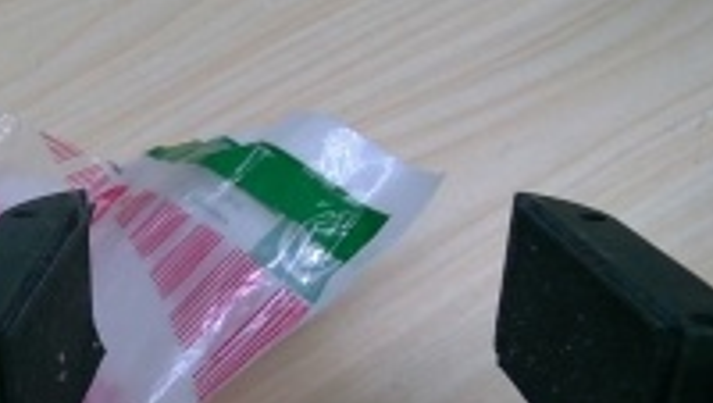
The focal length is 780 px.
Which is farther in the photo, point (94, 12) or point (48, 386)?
point (94, 12)

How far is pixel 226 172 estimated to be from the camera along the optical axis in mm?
160

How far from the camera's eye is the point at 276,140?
0.161 metres

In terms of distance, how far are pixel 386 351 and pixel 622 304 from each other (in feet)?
0.370

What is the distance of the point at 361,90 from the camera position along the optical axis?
24.5 centimetres

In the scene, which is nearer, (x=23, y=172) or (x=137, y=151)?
(x=23, y=172)

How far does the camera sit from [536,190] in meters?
0.218

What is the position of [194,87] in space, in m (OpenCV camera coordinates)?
(-0.053, -0.037, 0.250)

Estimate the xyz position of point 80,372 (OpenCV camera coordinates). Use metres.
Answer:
(-0.033, 0.020, 0.087)

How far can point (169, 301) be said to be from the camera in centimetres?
14.5

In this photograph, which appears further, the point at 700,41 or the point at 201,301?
the point at 700,41

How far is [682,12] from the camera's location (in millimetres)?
260

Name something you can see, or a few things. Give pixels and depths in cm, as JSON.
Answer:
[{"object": "crinkled plastic packet", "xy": [169, 251], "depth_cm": 15.1}]

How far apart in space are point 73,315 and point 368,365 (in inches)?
4.34

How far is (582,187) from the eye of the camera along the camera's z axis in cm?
21.8

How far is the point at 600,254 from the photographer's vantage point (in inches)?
3.48

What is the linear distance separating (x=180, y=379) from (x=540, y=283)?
0.070m

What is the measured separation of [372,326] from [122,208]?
7.0cm
